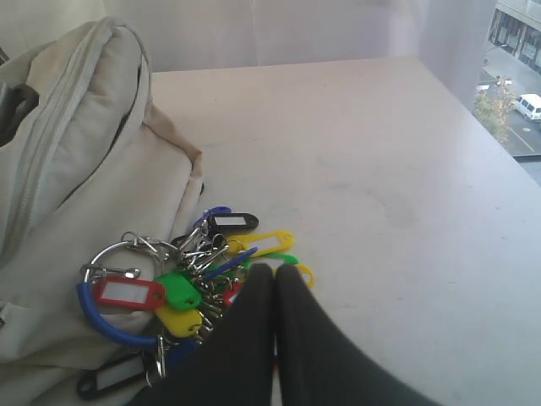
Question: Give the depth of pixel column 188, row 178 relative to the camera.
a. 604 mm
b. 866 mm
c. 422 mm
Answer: c

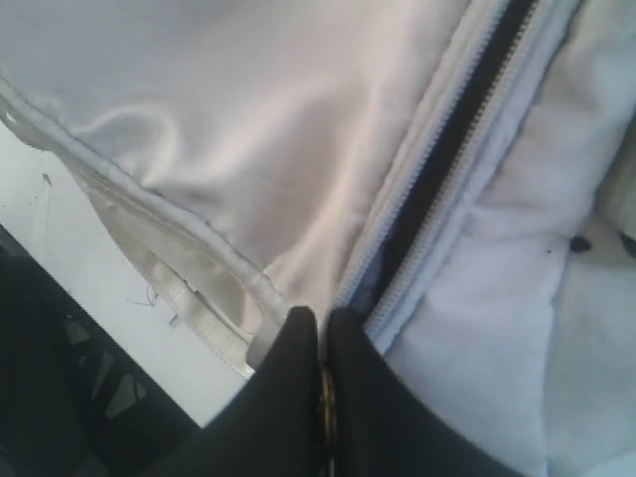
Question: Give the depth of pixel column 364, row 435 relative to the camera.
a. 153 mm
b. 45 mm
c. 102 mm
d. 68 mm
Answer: d

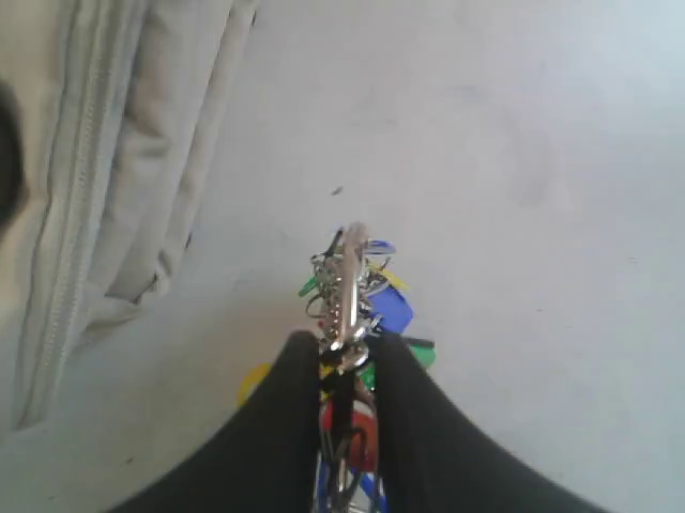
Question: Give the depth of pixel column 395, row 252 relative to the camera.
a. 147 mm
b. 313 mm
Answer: b

